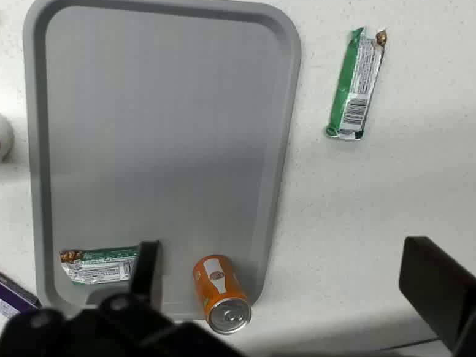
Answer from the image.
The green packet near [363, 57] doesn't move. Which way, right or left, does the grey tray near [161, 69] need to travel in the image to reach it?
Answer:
Right
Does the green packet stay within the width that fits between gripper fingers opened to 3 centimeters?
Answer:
No
